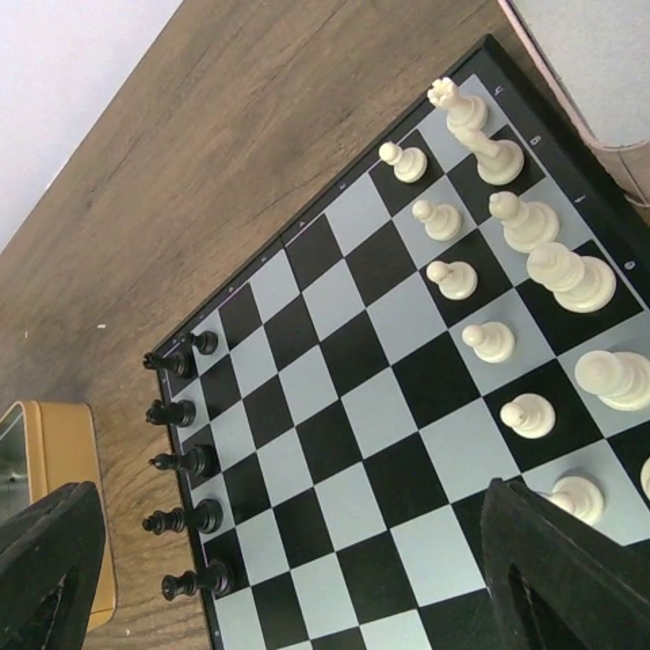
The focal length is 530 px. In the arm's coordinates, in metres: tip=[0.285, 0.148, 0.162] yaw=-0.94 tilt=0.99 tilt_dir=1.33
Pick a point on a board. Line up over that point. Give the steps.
Board: at (347, 406)
Spot straight below the gripper: (552, 491)
Error right in the picture ~ -0.089 m
Error up in the picture ~ 0.035 m
Picture right, in the arm's axes = (cos(yaw), sin(yaw)) = (cos(-0.94), sin(-0.94)) = (0.590, -0.808)
Picture up, in the arm's axes = (-sin(yaw), cos(yaw)) = (0.808, 0.590)
Move = error right * picture right + error up * picture up = -0.089 * (0.590, -0.808) + 0.035 * (0.808, 0.590) = (-0.024, 0.093) m
New position = tip + move = (0.285, 0.148) + (-0.024, 0.093) = (0.261, 0.241) m
Distance to move = sqrt((-0.024)**2 + 0.093**2) = 0.096 m
Already lined up (within 0.02 m)? 0.096 >= 0.02, so no
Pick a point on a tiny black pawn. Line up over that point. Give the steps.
Tiny black pawn: at (214, 578)
Spot straight below the gripper: (552, 491)
Error right in the picture ~ -0.175 m
Error up in the picture ~ -0.051 m
Picture right, in the arm's axes = (cos(yaw), sin(yaw)) = (cos(-0.94), sin(-0.94)) = (0.590, -0.808)
Picture up, in the arm's axes = (-sin(yaw), cos(yaw)) = (0.808, 0.590)
Move = error right * picture right + error up * picture up = -0.175 * (0.590, -0.808) + (-0.051) * (0.808, 0.590) = (-0.144, 0.111) m
New position = tip + move = (0.285, 0.148) + (-0.144, 0.111) = (0.141, 0.259) m
Distance to move = sqrt((-0.144)**2 + 0.111**2) = 0.182 m
Already lined up (within 0.02 m)? 0.182 >= 0.02, so no
